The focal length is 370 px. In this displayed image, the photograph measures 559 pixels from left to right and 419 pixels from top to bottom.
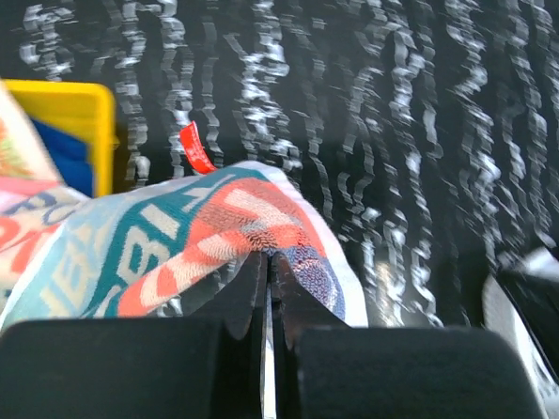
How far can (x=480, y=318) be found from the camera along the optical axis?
510 mm

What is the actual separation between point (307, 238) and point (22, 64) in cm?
48.0

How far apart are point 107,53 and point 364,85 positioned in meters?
0.349

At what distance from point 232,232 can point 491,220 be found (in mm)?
510

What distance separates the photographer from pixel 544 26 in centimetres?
61.5

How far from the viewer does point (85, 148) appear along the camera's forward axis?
0.425 meters

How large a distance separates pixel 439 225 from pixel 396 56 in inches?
10.13

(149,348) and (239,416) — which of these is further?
(239,416)

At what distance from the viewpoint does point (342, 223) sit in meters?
0.492

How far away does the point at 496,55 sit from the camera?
586 mm

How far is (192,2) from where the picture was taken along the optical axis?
498 millimetres

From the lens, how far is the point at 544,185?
0.566 meters

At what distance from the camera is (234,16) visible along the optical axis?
1.664 ft

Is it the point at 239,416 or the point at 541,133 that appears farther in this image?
the point at 541,133

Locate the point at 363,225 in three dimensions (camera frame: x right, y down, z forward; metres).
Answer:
(0.113, 0.021, 0.497)

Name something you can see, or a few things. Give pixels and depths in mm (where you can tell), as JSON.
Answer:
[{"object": "red tag", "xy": [194, 150]}, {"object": "cloth", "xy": [209, 230], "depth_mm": 158}, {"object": "royal blue towel", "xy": [62, 150], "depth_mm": 407}]

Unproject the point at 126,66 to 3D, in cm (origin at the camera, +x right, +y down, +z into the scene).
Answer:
(-19.7, -18.4, 46.7)

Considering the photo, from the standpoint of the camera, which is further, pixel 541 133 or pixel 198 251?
pixel 541 133
